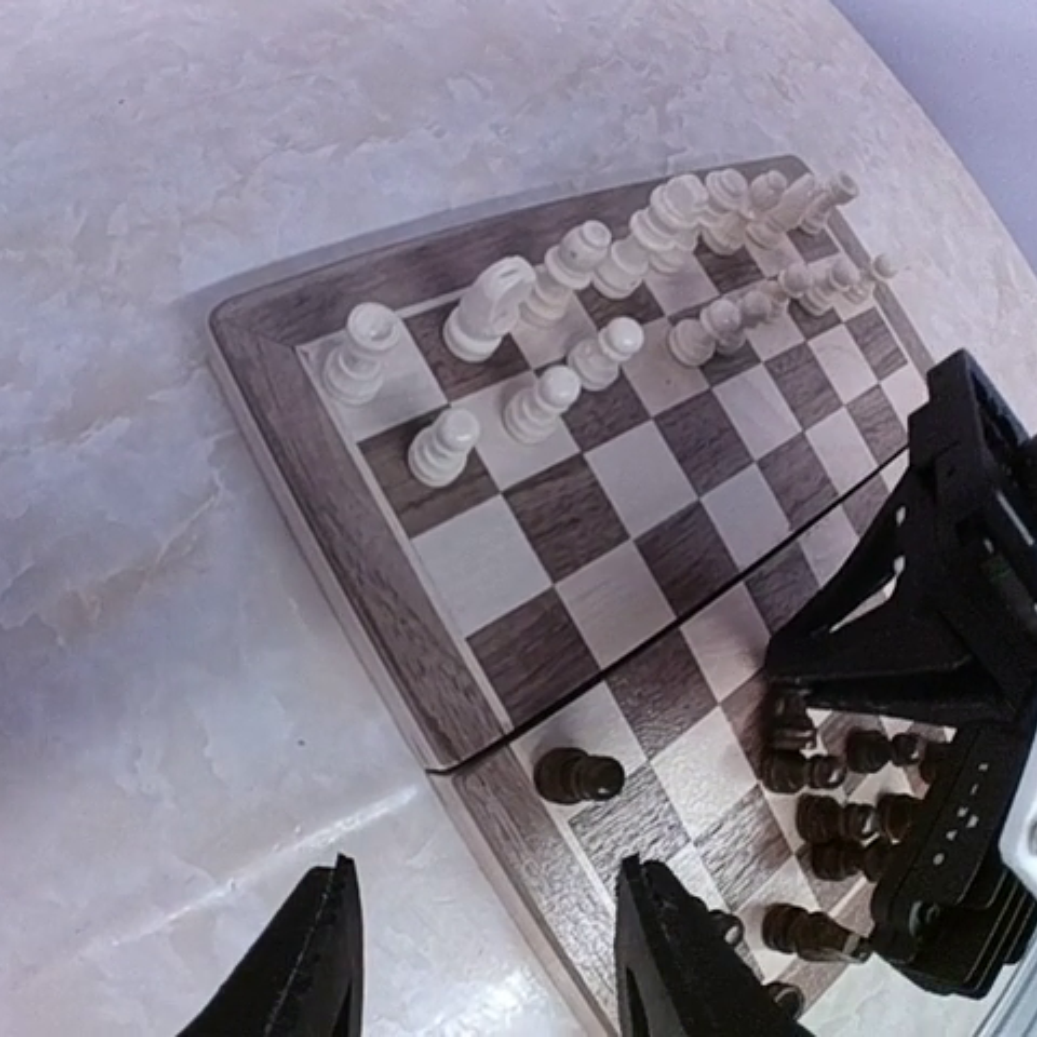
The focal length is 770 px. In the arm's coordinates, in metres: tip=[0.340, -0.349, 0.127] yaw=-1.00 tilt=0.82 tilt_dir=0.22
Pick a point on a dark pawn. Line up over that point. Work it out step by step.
Dark pawn: at (569, 776)
Spot straight below the gripper: (341, 824)
Gap right in the picture ≈ 0.053 m
Gap up in the picture ≈ 0.014 m
Picture right, in the arm's axes = (cos(yaw), sin(yaw)) = (cos(-1.00), sin(-1.00)) = (0.540, -0.841)
Picture up, in the arm's axes = (-sin(yaw), cos(yaw)) = (0.841, 0.540)
Move = gap right × picture right + gap up × picture up = 0.053 × (0.540, -0.841) + 0.014 × (0.841, 0.540) = (0.040, -0.037) m
Goal = tip + move = (0.340, -0.349) + (0.040, -0.037) = (0.380, -0.386) m
Length of the move = √(0.040² + (-0.037)²) = 0.054 m
Lined up before the move (within 0.02 m)? 0.054 ≥ 0.02, so no
